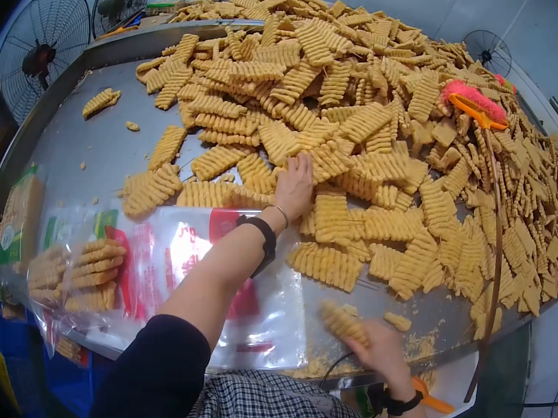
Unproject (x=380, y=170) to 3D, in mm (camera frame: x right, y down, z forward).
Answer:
(264, -102, 564)

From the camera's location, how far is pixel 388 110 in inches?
23.56

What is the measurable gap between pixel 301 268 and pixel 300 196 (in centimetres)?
15.3

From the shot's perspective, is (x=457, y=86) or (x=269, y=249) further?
(x=457, y=86)

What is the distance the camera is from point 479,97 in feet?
1.626

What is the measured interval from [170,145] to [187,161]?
2.90 inches

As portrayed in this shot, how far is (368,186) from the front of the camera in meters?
0.527

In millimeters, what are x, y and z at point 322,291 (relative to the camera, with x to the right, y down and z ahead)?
(91, 181, 479)

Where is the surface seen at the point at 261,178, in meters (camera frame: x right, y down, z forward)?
(-0.042, -0.070, 0.543)

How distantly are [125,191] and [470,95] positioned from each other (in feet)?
3.537

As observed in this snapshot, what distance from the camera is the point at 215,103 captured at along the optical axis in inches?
23.34

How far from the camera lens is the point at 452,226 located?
20.53 inches

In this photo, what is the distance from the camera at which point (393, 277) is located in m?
0.459

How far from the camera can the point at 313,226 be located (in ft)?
1.656

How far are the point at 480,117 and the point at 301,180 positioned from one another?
2.254ft

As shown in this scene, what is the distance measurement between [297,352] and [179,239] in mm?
344

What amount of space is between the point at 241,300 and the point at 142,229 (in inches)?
11.21

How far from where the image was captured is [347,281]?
472mm

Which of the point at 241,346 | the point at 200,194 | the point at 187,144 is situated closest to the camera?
the point at 241,346

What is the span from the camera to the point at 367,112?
608 mm

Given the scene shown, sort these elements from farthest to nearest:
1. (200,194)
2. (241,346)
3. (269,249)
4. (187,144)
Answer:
(187,144) > (200,194) > (241,346) > (269,249)

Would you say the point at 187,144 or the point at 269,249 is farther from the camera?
the point at 187,144

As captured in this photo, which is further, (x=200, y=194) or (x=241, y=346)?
(x=200, y=194)
